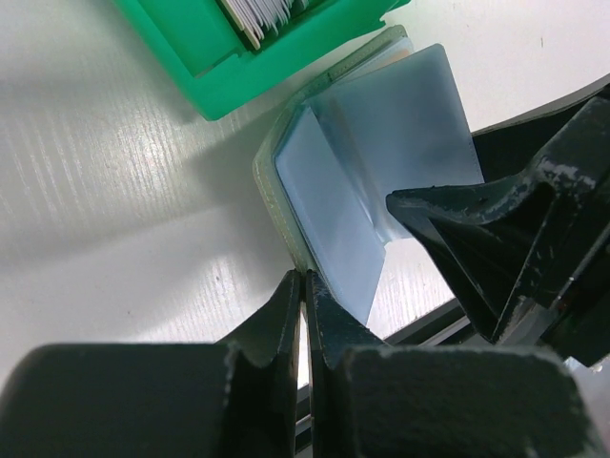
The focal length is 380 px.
Report the depth difference of the table at x=96, y=191 with respect to the green bin at x=205, y=57. Give it in cm. Answer in JSON. -> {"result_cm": 2.4}
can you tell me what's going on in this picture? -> black gripper fingers are at a pale, pad-like object with bluish-white flaps, with another black gripper-like part on the right and a green container nearby.
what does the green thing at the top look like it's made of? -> smooth plastic
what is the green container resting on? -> the green container is resting on a pale, shiny tabletop.
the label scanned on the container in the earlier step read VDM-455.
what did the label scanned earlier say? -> the label scanned earlier said VDM-455.
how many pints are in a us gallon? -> 8 pints
